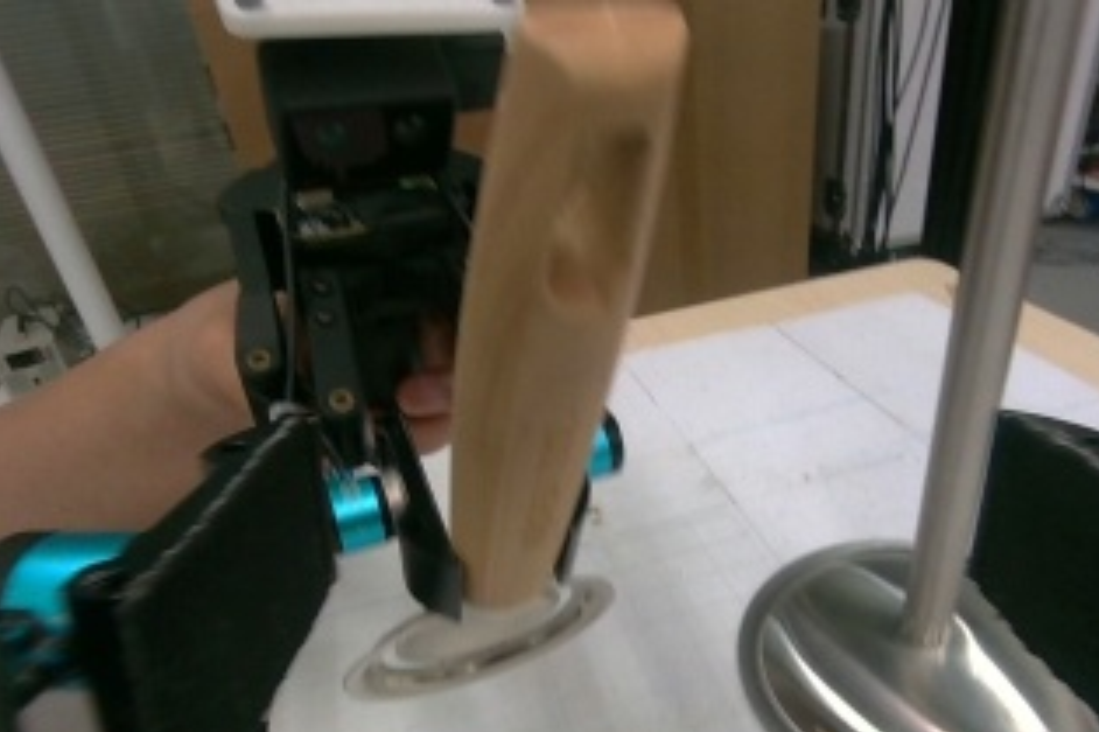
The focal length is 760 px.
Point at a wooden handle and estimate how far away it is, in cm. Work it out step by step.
Position in the image: (600, 232)
Edge pixels: (468, 283), (629, 316)
Span in the image = √((629 - 468)² + (316 - 283)²) = 164 px
Physical span ≈ 2.3 cm
Depth = focal length × physical span / span in the image = 760 × 2.3 / 164 = 10.7 cm
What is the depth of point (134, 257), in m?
2.503
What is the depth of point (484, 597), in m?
0.145
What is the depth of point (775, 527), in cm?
40.2
